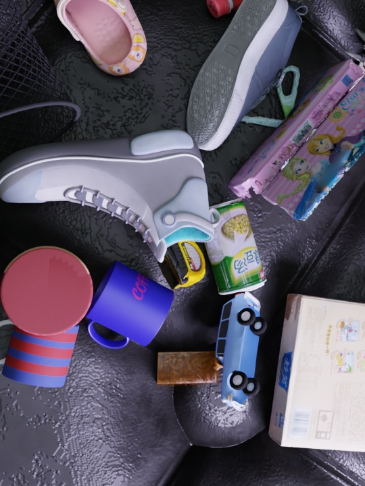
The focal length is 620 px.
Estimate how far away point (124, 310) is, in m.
0.753
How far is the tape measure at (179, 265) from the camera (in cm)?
81.7
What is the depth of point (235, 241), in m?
0.797
